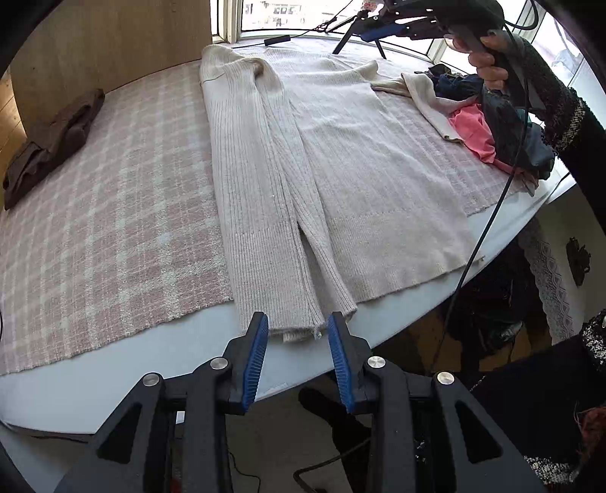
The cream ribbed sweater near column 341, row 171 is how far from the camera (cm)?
I'd say 24.4 cm.
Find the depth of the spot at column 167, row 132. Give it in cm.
Depth: 24.1 cm.
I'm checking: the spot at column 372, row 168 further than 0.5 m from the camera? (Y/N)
N
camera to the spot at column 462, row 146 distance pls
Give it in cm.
Its depth is about 32.8 cm.
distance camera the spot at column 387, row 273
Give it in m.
About 0.204 m.
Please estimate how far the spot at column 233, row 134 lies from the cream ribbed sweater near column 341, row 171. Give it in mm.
That's roughly 128 mm.
